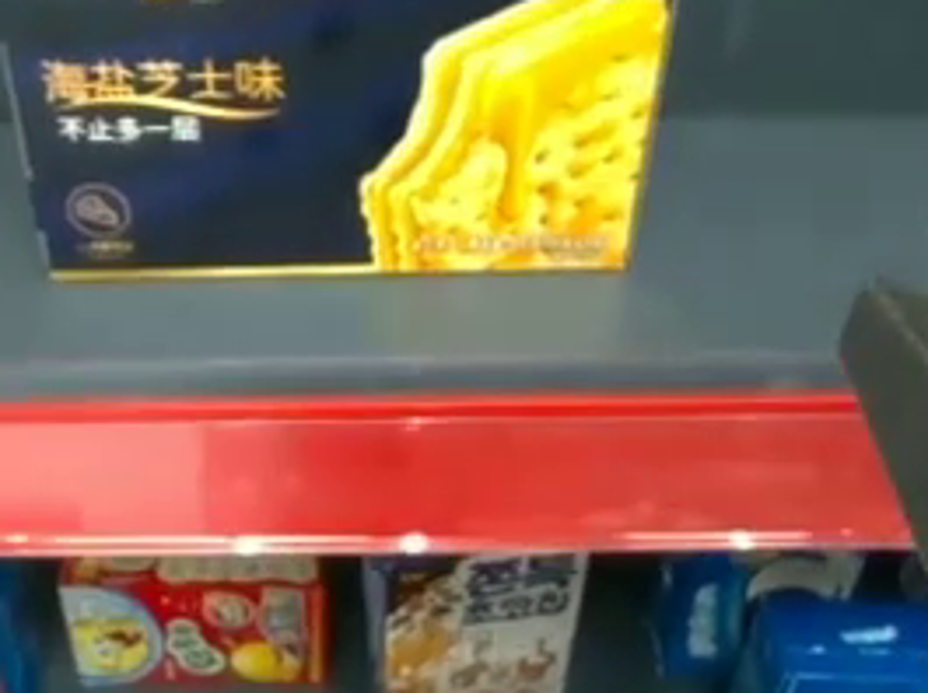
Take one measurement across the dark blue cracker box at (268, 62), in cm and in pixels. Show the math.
Actual size ≈ 15.8 cm
Opposite edges: (3, 67), (665, 56)
Apparent size = √((665 - 3)² + (67 - 56)²) = 662 px
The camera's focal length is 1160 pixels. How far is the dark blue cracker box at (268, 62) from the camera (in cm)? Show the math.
Distance = focal length · actual size / apparent size = 1160 · 15.8 / 662 = 27.7 cm
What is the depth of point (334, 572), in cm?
68.5
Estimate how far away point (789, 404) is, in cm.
28.4
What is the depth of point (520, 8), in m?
0.265
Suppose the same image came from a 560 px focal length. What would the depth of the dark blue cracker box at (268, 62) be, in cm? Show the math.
Distance = focal length · actual size / apparent size = 560 · 15.8 / 662 = 13.4 cm
